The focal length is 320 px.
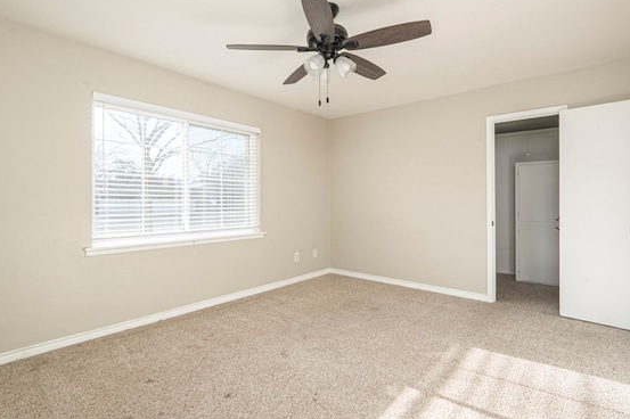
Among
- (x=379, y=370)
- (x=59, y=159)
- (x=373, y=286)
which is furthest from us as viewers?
(x=373, y=286)

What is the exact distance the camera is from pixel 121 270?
9.95 ft

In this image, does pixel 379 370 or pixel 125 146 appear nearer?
pixel 379 370

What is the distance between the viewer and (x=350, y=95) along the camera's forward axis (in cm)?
406

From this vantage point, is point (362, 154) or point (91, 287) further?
point (362, 154)

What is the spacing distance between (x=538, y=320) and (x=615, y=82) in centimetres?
243

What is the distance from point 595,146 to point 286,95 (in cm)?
332

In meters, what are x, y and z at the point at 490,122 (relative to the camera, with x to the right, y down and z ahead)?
(2.07, -1.03, 3.76)

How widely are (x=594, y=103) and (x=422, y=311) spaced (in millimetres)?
2725

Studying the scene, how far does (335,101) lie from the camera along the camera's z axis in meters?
4.36

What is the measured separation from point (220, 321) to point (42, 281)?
4.85ft

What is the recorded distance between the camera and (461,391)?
202 centimetres

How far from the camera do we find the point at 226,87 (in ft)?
12.6

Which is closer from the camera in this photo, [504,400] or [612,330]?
[504,400]

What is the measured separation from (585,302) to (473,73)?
100 inches

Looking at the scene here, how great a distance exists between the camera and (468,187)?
3.93 m

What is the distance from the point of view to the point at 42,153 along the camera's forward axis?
8.58ft

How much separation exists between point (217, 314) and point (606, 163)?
409cm

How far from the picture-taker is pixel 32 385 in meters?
2.16

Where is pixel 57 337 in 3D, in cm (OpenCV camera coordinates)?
(-209, 104, 268)

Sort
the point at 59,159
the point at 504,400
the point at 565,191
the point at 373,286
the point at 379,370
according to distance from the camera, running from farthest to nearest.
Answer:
the point at 373,286 > the point at 565,191 > the point at 59,159 > the point at 379,370 > the point at 504,400

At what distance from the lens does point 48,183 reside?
264cm

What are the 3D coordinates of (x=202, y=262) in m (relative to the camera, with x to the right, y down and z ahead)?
(-1.26, 0.59, 3.66)
